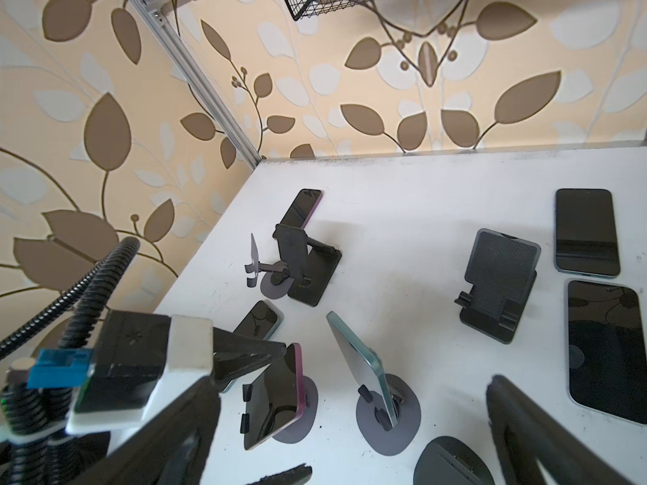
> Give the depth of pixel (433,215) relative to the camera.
About 506 mm.
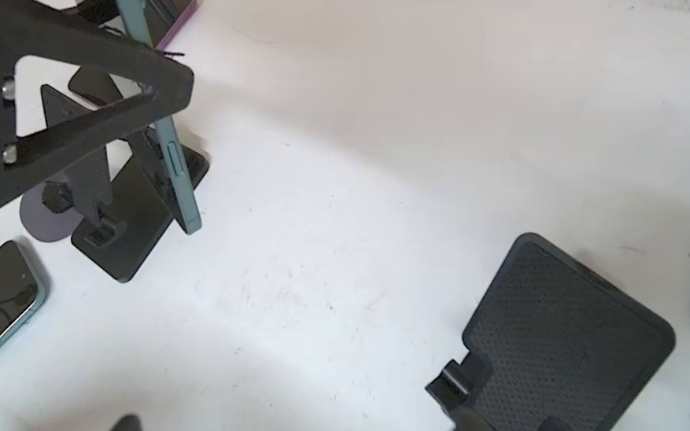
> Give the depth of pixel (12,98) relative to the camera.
About 147 mm.
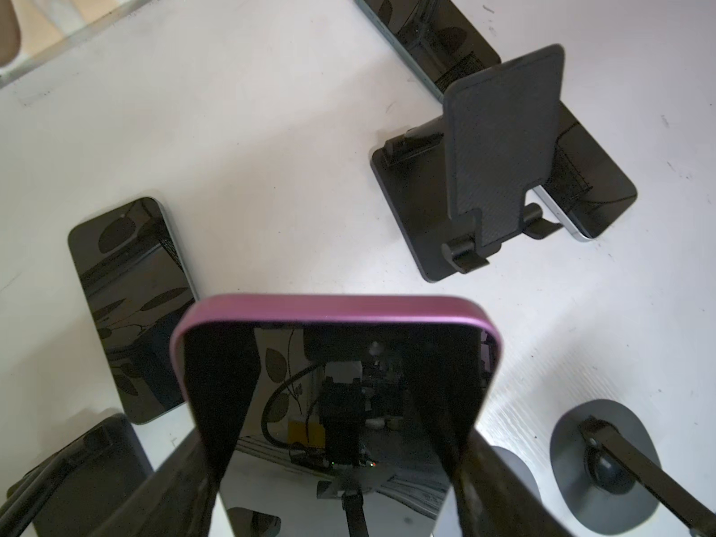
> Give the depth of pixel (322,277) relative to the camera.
About 236 mm.
